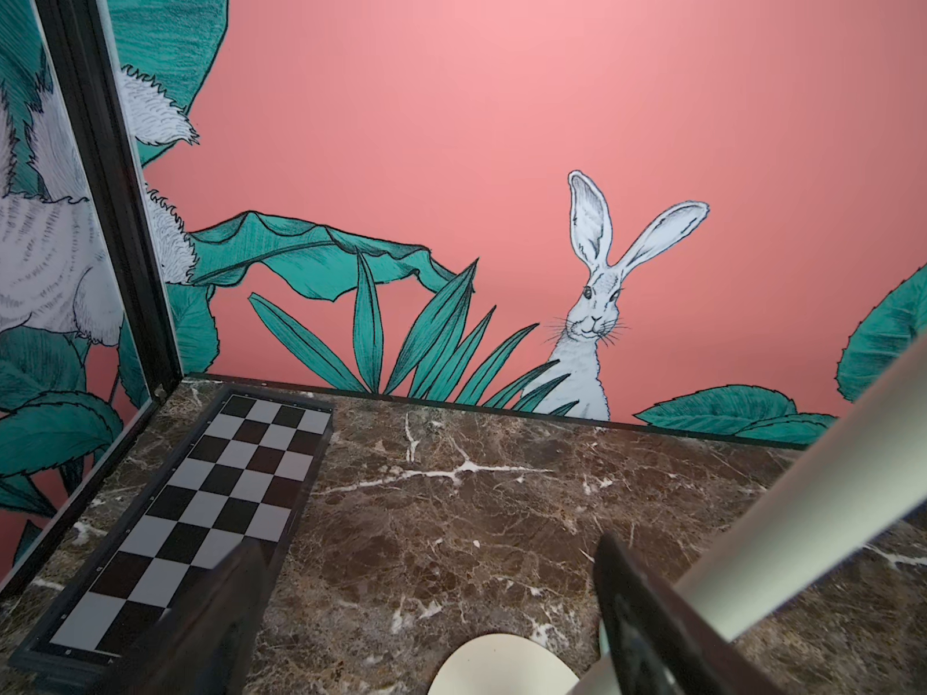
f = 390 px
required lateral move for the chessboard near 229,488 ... left
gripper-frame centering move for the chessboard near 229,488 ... 17 cm left, 17 cm down
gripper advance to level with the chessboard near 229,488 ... 18 cm
